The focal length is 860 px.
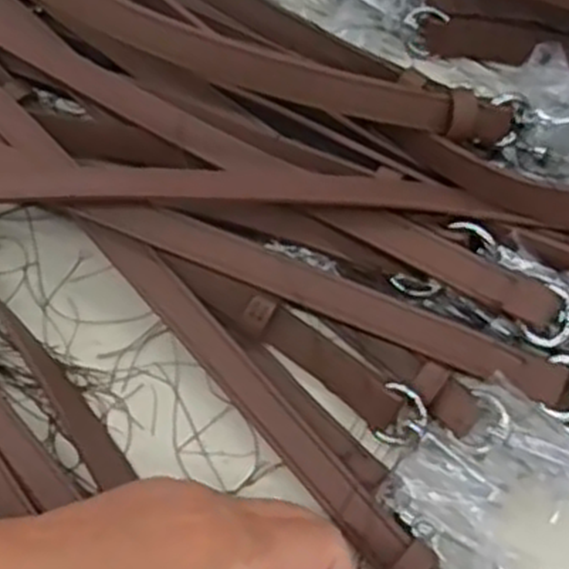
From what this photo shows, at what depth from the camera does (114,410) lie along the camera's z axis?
328mm

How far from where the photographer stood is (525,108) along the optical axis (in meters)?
0.338

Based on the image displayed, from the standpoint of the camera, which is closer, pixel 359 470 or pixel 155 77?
pixel 359 470

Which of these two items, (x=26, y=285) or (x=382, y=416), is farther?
(x=26, y=285)

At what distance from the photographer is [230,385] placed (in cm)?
32.0

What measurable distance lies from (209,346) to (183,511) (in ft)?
0.282

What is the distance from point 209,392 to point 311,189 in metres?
0.086

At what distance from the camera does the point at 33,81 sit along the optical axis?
1.206 feet

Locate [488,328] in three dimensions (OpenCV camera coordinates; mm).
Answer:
(76, 16, 322)

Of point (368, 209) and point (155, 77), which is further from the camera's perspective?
point (155, 77)

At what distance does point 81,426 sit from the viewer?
326 millimetres

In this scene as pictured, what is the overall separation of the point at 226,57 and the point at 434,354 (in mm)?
137

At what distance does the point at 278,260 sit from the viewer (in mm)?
325

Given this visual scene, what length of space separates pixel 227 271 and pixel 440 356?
0.085m

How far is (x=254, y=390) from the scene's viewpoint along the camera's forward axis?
0.319m

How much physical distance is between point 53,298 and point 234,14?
0.150 m

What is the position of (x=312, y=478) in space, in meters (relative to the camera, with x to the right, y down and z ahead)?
(0.010, 0.068, 0.306)

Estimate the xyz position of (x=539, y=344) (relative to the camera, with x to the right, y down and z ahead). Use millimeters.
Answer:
(93, 21, 315)

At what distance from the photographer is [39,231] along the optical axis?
36.0 centimetres

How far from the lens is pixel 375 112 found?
0.323m

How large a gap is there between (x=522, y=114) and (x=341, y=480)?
158mm
